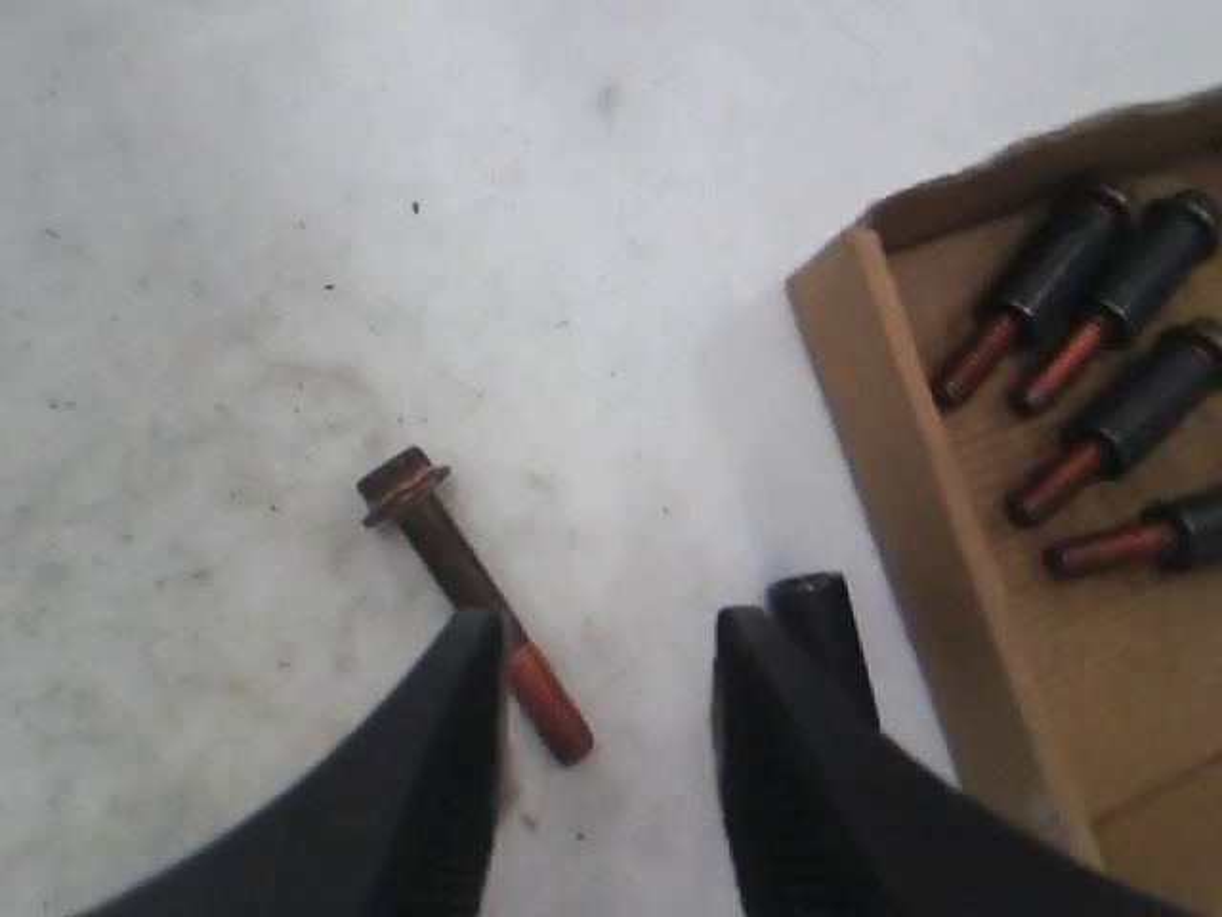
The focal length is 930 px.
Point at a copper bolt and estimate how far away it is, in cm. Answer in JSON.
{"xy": [1054, 486], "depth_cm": 22.8}
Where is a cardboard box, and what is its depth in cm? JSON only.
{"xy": [1075, 692], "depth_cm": 23.4}
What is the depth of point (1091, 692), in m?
0.235
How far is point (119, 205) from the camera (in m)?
0.198
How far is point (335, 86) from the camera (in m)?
0.212
